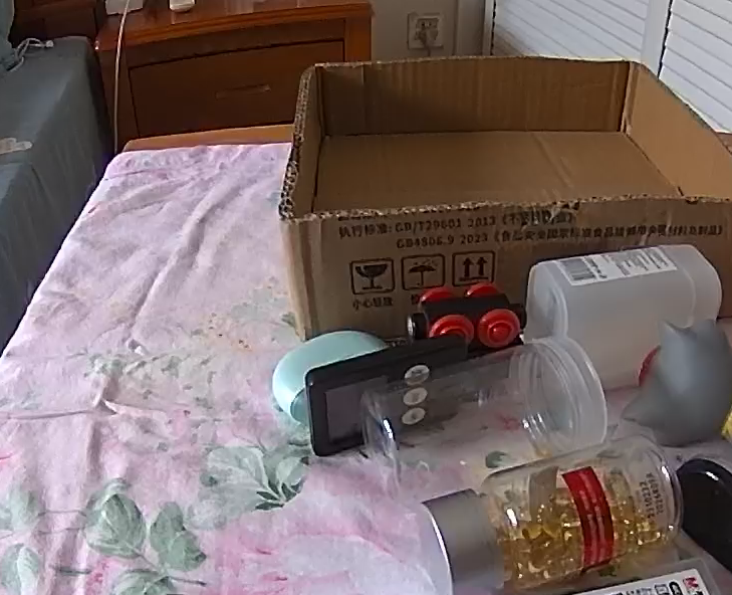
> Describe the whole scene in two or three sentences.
An open, empty cardboard box with Chinese printing sits on a pink floral cloth. In front of it lies a jumble of items, including a clear bottle of golden capsules, an empty clear jar, a translucent white container, a black device with a screen, a light teal rounded object and a black toy-like piece with red wheels. A wooden drawer unit and a wall socket are visible behind.
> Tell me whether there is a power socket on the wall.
Yes, there is one.
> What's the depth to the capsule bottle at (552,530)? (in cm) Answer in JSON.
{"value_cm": 23.8}
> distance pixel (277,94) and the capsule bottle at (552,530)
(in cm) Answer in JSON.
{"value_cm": 115.2}
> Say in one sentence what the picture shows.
The picture shows assorted small household items lying beside an open cardboard box on a flower-patterned cloth in a room.
